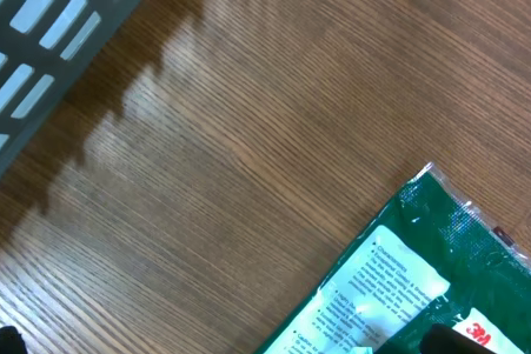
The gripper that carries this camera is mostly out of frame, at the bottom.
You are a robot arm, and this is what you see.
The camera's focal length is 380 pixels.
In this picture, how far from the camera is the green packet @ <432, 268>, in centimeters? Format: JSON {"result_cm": 22.1}
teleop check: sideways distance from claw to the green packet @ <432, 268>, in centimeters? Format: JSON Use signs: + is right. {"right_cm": 12.0}
